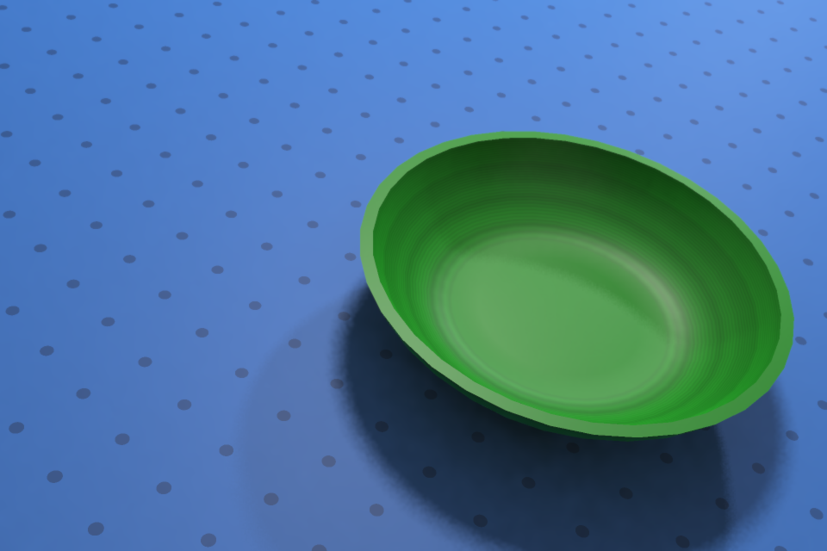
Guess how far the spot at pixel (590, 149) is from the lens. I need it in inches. 10.6
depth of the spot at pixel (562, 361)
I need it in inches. 9.2
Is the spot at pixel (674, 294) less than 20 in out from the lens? Yes.
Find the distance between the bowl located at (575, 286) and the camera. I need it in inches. 10.0
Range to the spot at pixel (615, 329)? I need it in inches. 9.6
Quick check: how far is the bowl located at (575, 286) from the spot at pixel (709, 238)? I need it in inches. 1.5
